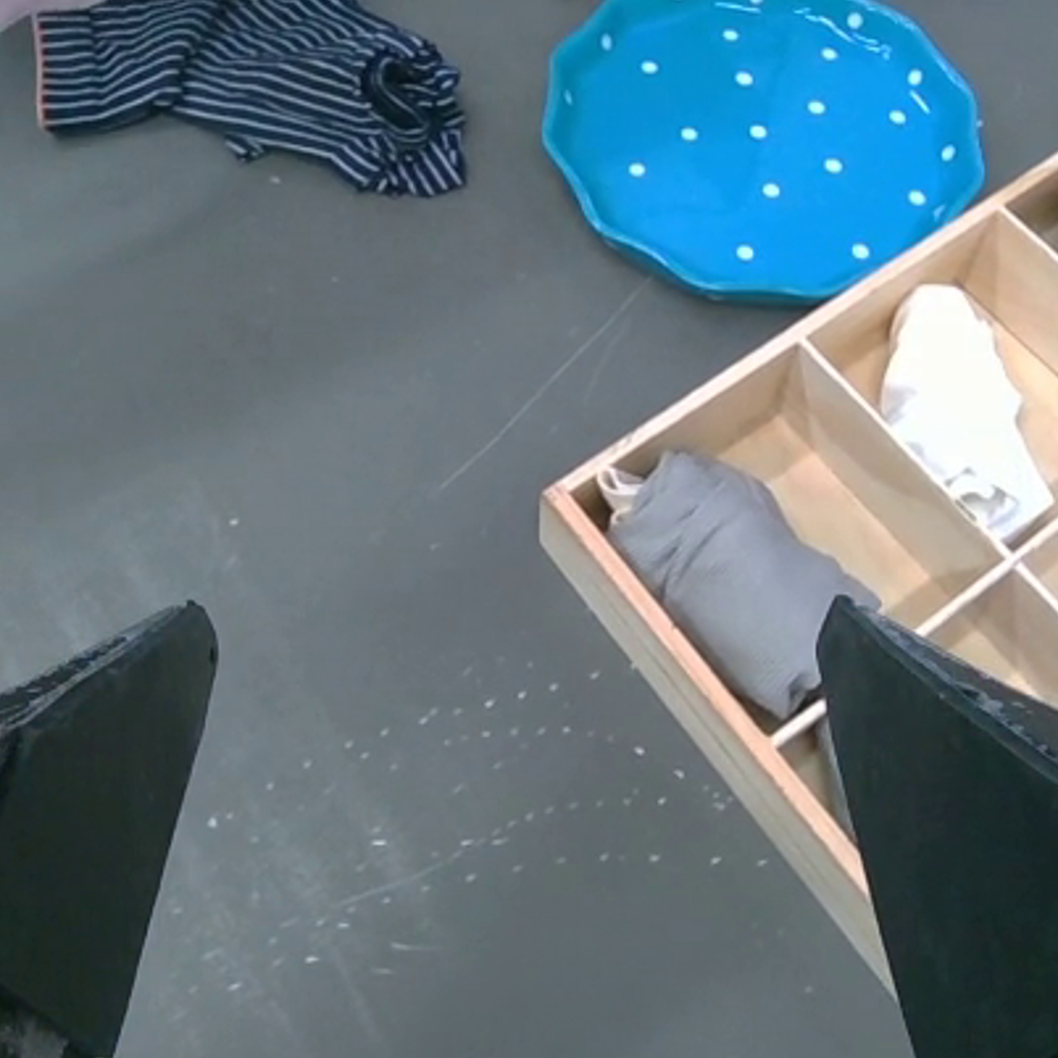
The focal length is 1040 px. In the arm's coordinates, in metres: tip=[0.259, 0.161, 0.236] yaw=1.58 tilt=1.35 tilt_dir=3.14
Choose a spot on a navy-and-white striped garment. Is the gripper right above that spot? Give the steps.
Navy-and-white striped garment: at (253, 48)
Spot straight below the gripper: (491, 855)
Error right in the picture ≈ -0.121 m
Error up in the picture ≈ 0.359 m
Picture right, in the arm's axes = (cos(yaw), sin(yaw)) = (cos(1.58), sin(1.58)) = (-0.009, 1.000)
Picture up, in the arm's axes = (-sin(yaw), cos(yaw)) = (-1.000, -0.009)
Move = error right × picture right + error up × picture up = -0.121 × (-0.009, 1.000) + 0.359 × (-1.000, -0.009) = (-0.358, -0.124) m
Target = tip + move = (0.259, 0.161) + (-0.358, -0.124) = (-0.099, 0.037) m
Distance to move = √((-0.358)² + (-0.124)²) = 0.379 m
Lined up (within 0.02 m)? 0.379 ≥ 0.02, so no
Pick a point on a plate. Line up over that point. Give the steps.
Plate: at (756, 127)
Spot straight below the gripper: (491, 855)
Error right in the picture ≈ 0.116 m
Error up in the picture ≈ 0.318 m
Picture right, in the arm's axes = (cos(yaw), sin(yaw)) = (cos(1.58), sin(1.58)) = (-0.009, 1.000)
Picture up, in the arm's axes = (-sin(yaw), cos(yaw)) = (-1.000, -0.009)
Move = error right × picture right + error up × picture up = 0.116 × (-0.009, 1.000) + 0.318 × (-1.000, -0.009) = (-0.319, 0.113) m
Target = tip + move = (0.259, 0.161) + (-0.319, 0.113) = (-0.060, 0.274) m
Distance to move = √((-0.319)² + 0.113²) = 0.338 m
Lined up to begin with (within 0.02 m)? 0.338 ≥ 0.02, so no
